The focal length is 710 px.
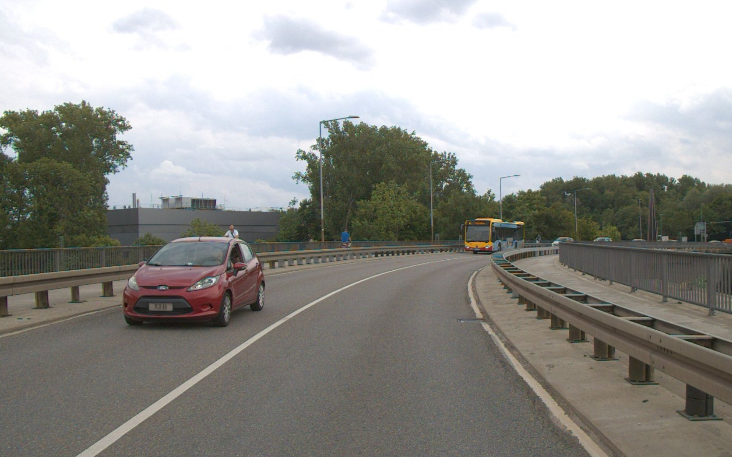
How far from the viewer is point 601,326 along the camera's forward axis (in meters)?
7.45

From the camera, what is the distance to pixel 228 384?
7119 mm

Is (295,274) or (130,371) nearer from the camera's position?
(130,371)

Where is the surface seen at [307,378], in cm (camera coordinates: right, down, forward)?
(-62, 150, 743)

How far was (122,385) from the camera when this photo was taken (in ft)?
23.3

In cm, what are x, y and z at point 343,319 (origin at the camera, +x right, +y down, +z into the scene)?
(-41, 157, 1275)

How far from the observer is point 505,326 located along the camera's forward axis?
11.3 m

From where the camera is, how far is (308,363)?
835 cm

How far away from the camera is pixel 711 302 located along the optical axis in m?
11.8

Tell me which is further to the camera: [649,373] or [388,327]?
[388,327]

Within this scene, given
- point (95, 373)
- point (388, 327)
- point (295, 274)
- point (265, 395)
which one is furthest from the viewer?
point (295, 274)

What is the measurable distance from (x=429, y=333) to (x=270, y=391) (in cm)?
453

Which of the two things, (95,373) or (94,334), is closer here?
(95,373)

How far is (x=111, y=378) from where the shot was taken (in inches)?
286

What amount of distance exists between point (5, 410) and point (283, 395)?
2340mm

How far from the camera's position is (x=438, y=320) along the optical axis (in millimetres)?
12802

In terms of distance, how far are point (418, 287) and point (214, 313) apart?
9221mm

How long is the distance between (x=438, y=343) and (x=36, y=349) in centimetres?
535

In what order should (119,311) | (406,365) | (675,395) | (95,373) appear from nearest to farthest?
(675,395) → (95,373) → (406,365) → (119,311)

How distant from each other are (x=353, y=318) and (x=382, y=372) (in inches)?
199

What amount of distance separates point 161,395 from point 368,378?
210 centimetres

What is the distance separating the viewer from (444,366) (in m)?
8.26

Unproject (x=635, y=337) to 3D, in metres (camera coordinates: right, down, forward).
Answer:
(2.46, 0.95, 6.38)
